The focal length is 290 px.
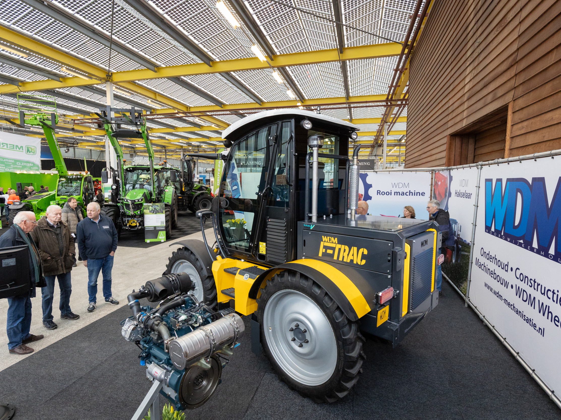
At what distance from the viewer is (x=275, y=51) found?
24.7 ft

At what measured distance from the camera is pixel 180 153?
29.5m

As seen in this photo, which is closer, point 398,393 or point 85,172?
point 398,393

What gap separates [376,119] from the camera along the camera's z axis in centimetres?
1478

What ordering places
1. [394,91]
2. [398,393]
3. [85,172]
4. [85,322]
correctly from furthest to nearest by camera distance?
[85,172], [394,91], [85,322], [398,393]

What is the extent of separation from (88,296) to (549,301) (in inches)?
212

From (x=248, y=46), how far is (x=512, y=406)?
7.94 metres

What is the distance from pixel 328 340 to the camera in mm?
2327

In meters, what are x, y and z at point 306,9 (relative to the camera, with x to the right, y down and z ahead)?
(0.51, -3.95, 5.72)

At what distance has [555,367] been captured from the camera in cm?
238

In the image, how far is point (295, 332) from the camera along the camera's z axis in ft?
8.23

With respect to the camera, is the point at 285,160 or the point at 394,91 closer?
the point at 285,160

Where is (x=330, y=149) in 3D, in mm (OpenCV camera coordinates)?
(529, -643, 3064)

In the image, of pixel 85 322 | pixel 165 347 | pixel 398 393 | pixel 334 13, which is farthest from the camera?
pixel 334 13

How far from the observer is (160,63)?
329 inches

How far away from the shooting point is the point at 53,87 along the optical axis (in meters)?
9.48

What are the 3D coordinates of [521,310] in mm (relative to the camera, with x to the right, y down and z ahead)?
(2375, 996, 2914)

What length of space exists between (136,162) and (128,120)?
94.7 feet

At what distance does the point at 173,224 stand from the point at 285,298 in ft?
32.5

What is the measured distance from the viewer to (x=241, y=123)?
2889 mm

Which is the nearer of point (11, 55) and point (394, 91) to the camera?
point (11, 55)

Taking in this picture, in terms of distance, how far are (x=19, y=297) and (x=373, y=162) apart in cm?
1365

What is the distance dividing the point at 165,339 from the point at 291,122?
1981mm
